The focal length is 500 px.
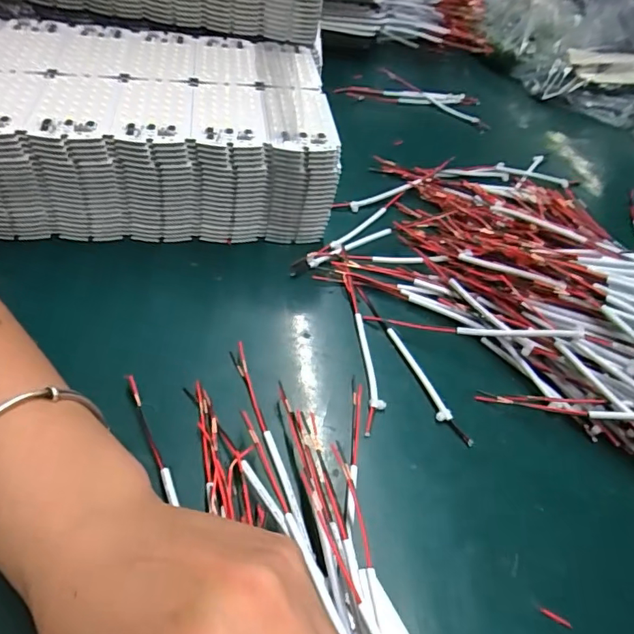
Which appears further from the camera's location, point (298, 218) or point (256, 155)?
point (298, 218)

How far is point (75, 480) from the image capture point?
190mm

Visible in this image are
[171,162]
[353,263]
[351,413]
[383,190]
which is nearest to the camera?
[351,413]

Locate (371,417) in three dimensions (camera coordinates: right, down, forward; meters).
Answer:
(0.032, 0.060, 0.299)

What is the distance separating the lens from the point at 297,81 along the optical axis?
15.61 inches

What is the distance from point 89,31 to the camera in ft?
1.35

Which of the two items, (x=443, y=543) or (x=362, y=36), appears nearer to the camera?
(x=443, y=543)

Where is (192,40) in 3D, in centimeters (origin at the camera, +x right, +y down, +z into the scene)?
(-10.6, -23.6, 43.0)

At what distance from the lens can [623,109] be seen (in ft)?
1.93

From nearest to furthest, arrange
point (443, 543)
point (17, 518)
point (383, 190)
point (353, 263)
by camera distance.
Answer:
point (17, 518) → point (443, 543) → point (353, 263) → point (383, 190)

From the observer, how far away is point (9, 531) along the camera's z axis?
0.595 ft

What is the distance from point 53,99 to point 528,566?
1.398 ft

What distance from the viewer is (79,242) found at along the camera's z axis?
1.221 feet

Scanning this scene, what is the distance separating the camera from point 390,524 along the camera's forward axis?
254 millimetres

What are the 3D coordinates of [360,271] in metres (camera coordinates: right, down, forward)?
(0.032, -0.034, 0.373)

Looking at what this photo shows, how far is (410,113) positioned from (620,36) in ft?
1.29

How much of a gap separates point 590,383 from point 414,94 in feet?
1.39

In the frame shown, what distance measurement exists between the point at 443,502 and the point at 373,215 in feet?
0.82

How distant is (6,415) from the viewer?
199 mm

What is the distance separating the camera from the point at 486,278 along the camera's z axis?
35.4cm

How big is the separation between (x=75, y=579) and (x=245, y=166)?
26.3 centimetres

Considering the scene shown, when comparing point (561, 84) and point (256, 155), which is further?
point (561, 84)

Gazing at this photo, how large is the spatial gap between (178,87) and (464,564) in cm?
36.6
